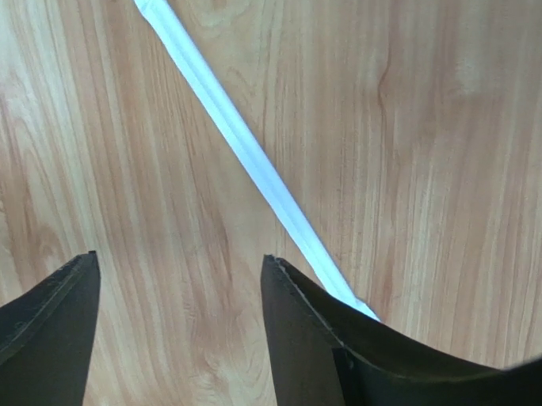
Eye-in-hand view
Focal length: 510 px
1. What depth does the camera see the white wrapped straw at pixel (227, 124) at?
I'd say 247 millimetres.
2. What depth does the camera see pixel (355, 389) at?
I'd say 69 millimetres.
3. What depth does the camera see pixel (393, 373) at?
I'd say 66 millimetres.
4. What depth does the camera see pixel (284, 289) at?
I'd say 117 millimetres.
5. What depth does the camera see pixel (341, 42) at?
I'd say 250 millimetres.
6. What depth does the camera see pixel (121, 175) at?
I'd say 241 millimetres.
